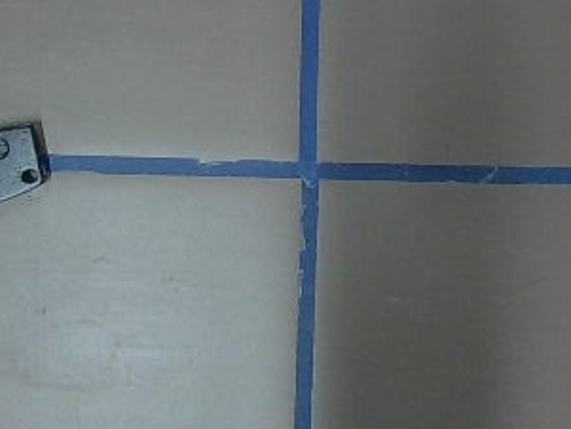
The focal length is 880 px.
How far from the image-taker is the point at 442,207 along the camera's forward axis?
0.51 m

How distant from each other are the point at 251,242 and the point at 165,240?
0.161 ft

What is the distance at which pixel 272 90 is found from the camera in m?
0.50

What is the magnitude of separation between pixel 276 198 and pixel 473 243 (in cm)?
11.7

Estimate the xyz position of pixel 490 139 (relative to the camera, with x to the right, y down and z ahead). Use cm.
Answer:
(11.7, -4.3, 50.2)

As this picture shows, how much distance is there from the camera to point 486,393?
0.52 m

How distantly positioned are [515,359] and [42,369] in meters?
0.28

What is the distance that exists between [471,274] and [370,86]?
123mm

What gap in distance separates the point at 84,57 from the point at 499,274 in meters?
0.27

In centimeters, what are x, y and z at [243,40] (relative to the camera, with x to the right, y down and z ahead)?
(-2.4, -9.8, 49.6)

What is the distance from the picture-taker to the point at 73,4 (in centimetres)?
49.4

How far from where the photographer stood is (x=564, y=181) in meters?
0.50

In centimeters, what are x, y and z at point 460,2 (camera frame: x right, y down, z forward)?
(9.8, -11.9, 49.4)

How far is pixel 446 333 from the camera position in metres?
0.51

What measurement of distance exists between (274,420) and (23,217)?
0.614 ft

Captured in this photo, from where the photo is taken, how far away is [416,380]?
0.52 m

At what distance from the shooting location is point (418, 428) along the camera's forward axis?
51.9 centimetres

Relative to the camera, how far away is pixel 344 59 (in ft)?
1.63
